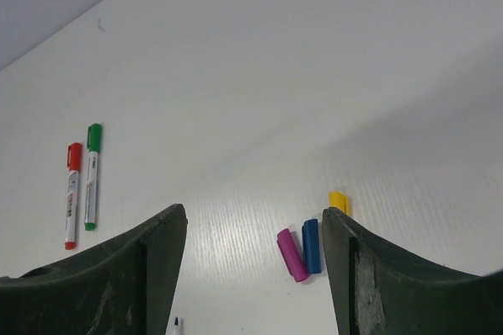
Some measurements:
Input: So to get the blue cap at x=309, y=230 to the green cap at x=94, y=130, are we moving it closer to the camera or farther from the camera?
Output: farther
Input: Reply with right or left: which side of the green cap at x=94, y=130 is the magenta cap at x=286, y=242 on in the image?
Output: right
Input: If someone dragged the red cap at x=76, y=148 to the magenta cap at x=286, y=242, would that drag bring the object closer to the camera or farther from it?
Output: closer
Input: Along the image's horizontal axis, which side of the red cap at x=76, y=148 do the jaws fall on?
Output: right
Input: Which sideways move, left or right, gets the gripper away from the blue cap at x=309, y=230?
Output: left
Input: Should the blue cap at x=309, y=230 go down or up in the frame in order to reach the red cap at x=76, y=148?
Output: up
